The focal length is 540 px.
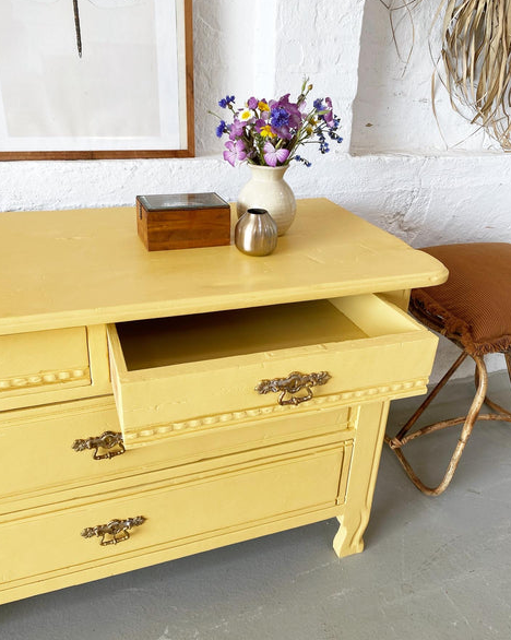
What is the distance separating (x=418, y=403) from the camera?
2.24 meters

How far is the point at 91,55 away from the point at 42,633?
57.5 inches

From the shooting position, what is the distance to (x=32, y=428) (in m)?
1.05

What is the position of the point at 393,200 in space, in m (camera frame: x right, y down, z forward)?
(0.49, -0.42, 1.91)

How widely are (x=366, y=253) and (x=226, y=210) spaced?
341 mm

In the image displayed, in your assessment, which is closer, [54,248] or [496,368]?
[54,248]

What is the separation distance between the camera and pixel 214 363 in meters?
0.95

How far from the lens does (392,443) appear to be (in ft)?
5.97

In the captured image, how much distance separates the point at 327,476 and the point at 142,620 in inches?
22.8

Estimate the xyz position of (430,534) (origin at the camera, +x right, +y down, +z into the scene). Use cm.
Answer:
(53, 64, 162)

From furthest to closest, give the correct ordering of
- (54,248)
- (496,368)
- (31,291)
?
(496,368)
(54,248)
(31,291)

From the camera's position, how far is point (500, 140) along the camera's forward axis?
6.54ft

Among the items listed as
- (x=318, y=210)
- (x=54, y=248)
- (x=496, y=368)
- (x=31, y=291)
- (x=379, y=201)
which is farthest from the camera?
(x=496, y=368)

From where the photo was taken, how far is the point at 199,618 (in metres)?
1.35

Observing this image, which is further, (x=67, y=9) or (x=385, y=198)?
(x=385, y=198)

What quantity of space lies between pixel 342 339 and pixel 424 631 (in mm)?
769

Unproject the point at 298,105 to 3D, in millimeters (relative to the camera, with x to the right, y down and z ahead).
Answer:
(98, -489, 1233)

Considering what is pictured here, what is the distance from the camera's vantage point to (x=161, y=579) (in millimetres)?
1449

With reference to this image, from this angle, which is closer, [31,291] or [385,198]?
[31,291]

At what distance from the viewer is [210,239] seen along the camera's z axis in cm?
126

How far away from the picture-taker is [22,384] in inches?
40.1

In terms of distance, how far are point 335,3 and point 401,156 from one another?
0.53 metres

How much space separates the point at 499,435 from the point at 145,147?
166 cm
